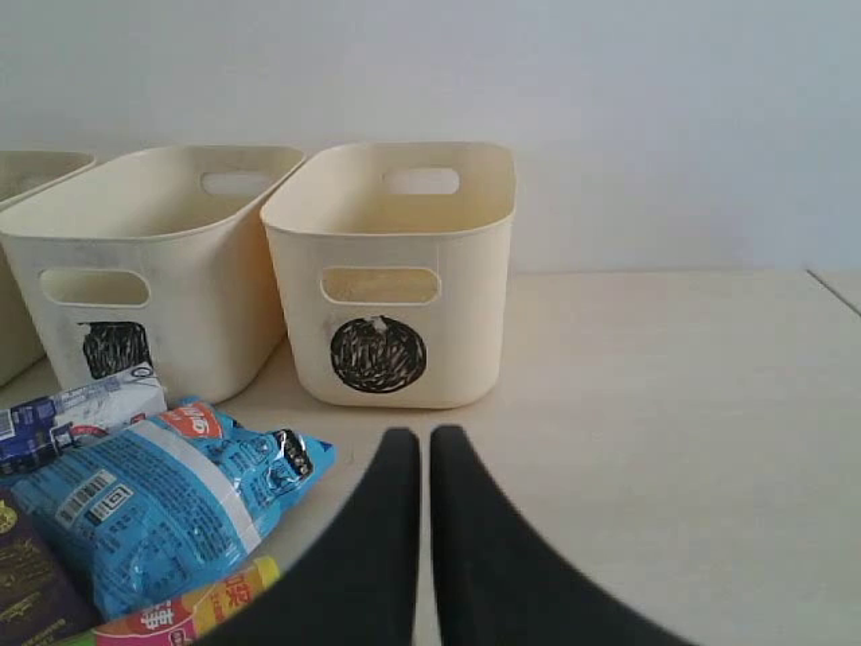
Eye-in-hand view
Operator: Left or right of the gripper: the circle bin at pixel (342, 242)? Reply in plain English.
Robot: For alignment with the circle bin at pixel (342, 242), the direction of travel is left.
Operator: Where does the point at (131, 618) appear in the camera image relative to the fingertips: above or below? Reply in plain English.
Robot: In the camera image, the point at (131, 618) is below the fingertips.
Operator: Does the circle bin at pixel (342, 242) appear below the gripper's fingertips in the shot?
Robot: No.
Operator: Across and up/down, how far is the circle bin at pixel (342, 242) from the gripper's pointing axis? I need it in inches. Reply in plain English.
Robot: The sideways and vertical offset from the gripper's axis to the circle bin at pixel (342, 242) is 2.0 in to the left and 1.7 in down.
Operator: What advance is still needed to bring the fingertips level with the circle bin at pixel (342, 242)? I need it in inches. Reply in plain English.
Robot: The along-axis distance from the fingertips to the circle bin at pixel (342, 242) works out to 11.9 in.
